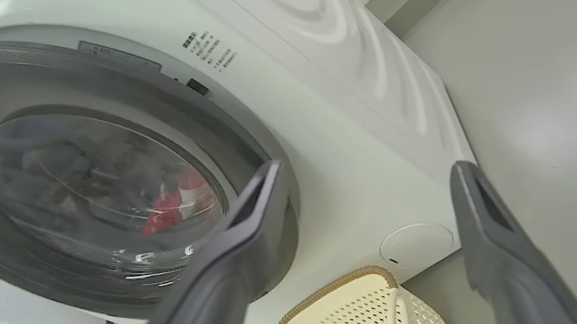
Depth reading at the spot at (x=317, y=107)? 0.454 metres or so.
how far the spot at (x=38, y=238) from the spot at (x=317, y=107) Around 0.466 metres.
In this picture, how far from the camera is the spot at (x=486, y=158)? Approximately 0.679 metres.
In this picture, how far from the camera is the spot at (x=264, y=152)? Around 0.449 metres.
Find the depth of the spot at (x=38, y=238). 0.661 metres from the camera.
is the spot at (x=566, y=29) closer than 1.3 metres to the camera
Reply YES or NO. YES
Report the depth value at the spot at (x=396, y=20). 1.094 metres from the camera.
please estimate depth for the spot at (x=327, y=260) Looks like 0.649 metres.
